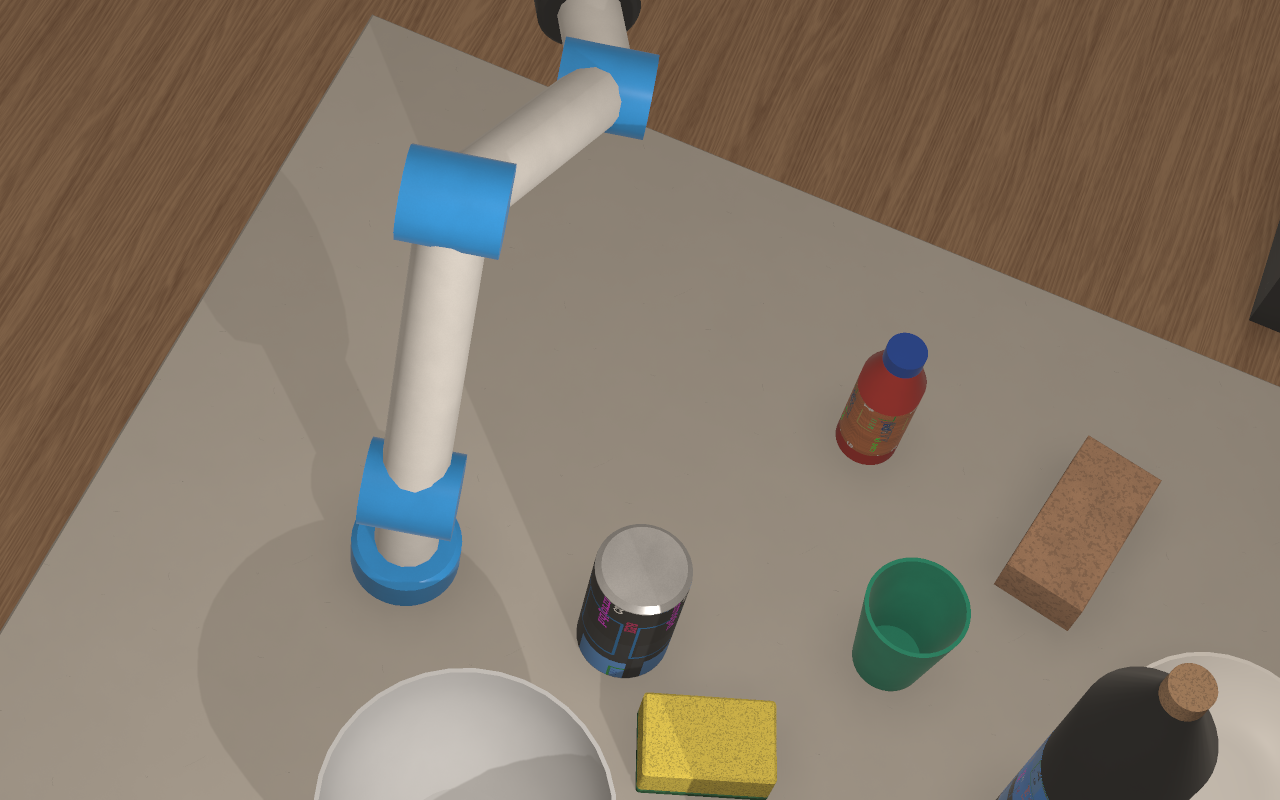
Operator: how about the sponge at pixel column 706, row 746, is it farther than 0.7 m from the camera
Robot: Yes
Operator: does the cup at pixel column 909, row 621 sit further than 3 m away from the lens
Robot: No
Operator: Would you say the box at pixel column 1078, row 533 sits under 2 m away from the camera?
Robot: Yes
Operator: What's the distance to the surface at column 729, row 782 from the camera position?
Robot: It's about 1.53 m away.
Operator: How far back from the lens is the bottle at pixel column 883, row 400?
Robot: The bottle at pixel column 883, row 400 sits about 1.61 m away.
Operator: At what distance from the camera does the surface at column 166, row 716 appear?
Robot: Roughly 1.53 m.
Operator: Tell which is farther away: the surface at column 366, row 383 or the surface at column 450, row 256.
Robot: The more distant is the surface at column 366, row 383.
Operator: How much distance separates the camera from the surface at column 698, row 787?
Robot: Depth: 1.54 m.
